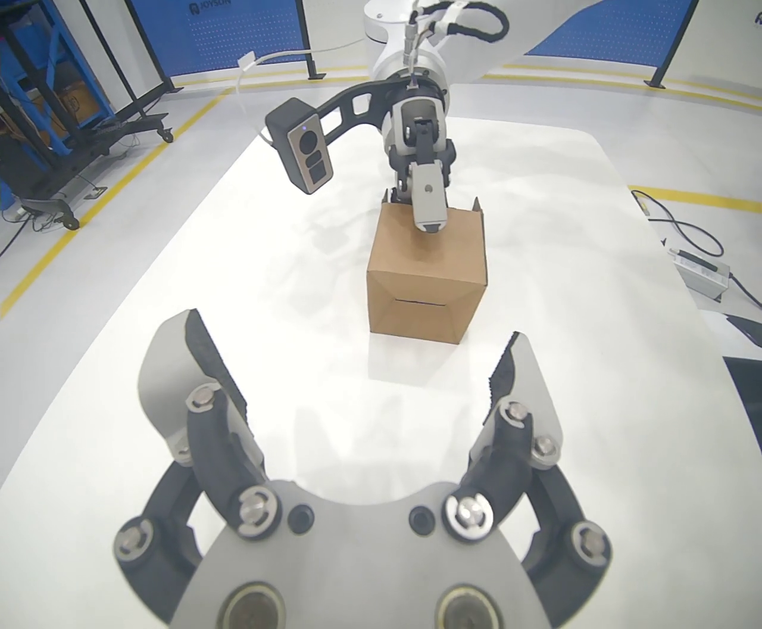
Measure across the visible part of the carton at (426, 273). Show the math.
Actual size ≈ 8.2 cm
Opposite edges: (366, 275), (486, 272)
Apparent size = √((486 − 366)² + (275 − 272)²) = 120 px
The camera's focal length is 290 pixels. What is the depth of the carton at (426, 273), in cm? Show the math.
Depth = focal length × actual size / apparent size = 290 × 8.2 / 120 = 19.8 cm
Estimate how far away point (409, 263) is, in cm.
19.8
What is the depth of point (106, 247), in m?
1.354
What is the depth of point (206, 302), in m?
0.289
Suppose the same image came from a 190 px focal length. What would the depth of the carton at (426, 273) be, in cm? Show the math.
Depth = focal length × actual size / apparent size = 190 × 8.2 / 120 = 13.0 cm
